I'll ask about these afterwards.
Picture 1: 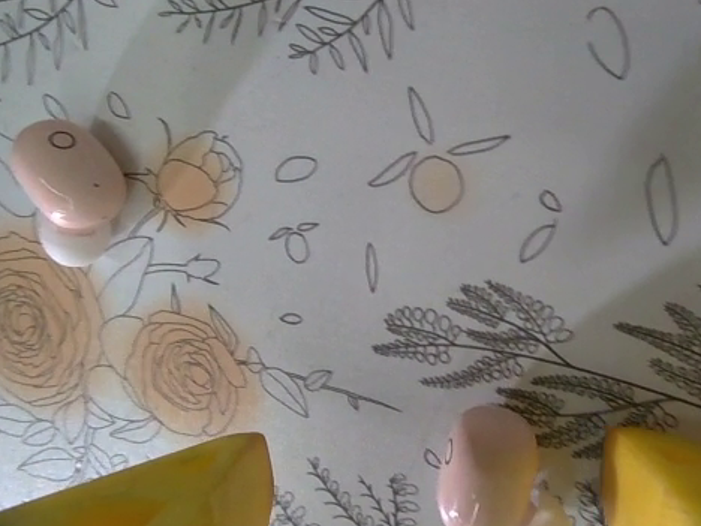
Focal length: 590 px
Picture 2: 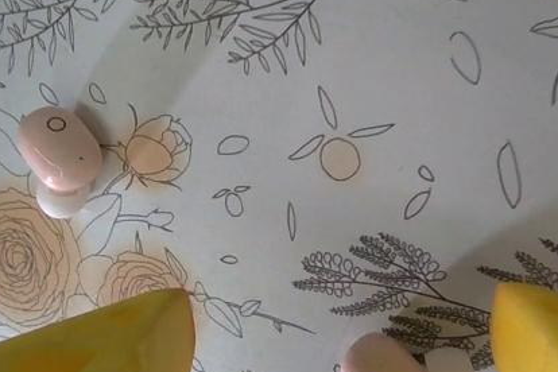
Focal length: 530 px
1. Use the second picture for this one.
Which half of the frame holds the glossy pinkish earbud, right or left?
left
